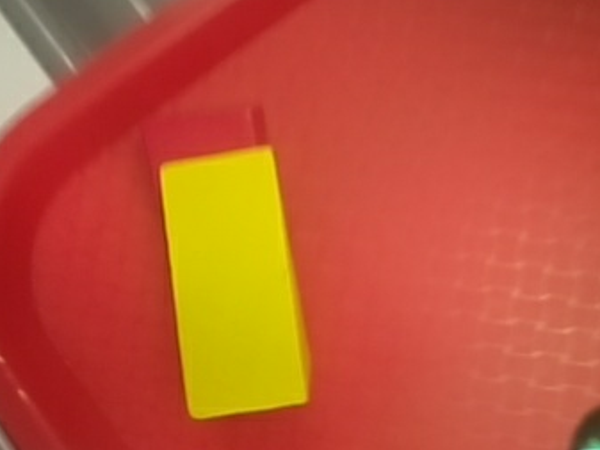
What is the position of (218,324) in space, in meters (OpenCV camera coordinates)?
(-0.020, 0.024, 0.143)

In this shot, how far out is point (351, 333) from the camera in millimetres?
164

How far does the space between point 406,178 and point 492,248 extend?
0.03 metres

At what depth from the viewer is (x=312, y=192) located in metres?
0.17

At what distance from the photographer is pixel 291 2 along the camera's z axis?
17.9 centimetres

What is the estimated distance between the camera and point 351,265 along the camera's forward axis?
0.548ft

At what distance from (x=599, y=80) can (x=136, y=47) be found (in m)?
0.14

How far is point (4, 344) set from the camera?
16.2cm

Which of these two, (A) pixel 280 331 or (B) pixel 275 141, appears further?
(B) pixel 275 141

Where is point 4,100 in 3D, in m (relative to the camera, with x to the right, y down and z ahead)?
(-0.089, -0.038, 0.184)

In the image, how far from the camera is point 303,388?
0.14 metres

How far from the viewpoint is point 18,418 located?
0.16 metres

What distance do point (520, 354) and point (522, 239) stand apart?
33 millimetres

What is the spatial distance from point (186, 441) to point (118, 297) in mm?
45

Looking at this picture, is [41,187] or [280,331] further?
[41,187]

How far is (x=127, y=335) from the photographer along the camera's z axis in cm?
16.9

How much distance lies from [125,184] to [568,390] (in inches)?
5.54

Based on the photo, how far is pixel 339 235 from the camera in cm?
16.9

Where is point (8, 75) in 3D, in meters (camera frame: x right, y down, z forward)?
(-0.088, -0.045, 0.185)
